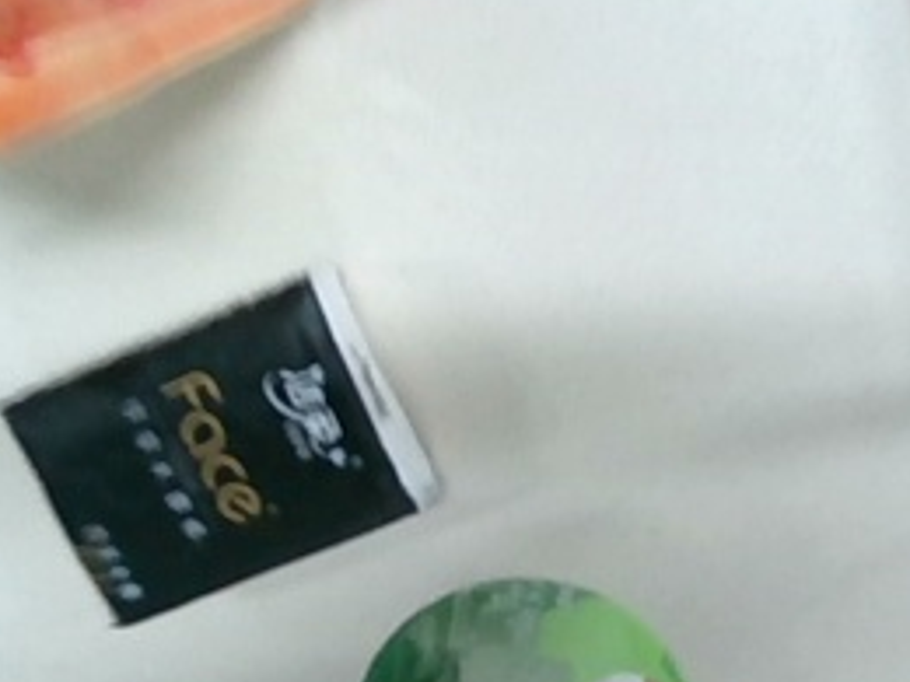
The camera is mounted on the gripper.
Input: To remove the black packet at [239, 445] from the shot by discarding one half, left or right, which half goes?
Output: left
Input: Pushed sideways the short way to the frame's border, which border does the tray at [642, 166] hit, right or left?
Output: right
